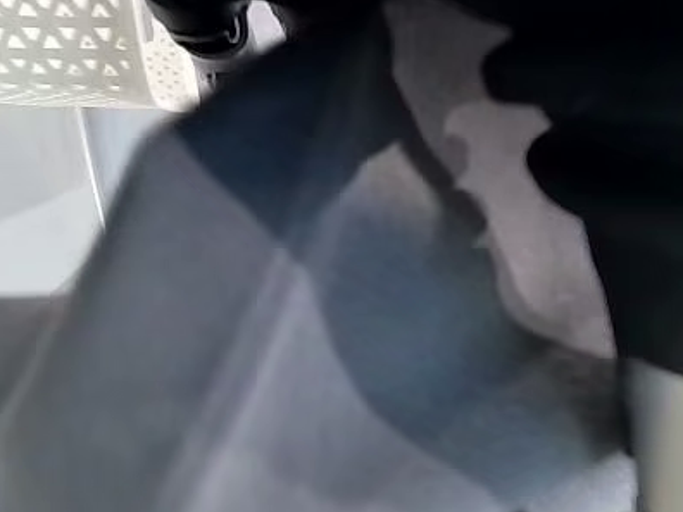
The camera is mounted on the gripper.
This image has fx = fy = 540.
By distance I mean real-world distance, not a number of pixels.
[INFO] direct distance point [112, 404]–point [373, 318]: 4.5 cm
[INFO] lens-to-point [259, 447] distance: 9.5 cm
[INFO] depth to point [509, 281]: 8.5 cm
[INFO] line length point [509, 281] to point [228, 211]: 4.6 cm
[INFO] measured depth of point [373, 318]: 9.0 cm
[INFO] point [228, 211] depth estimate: 8.8 cm
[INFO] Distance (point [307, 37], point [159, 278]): 4.7 cm
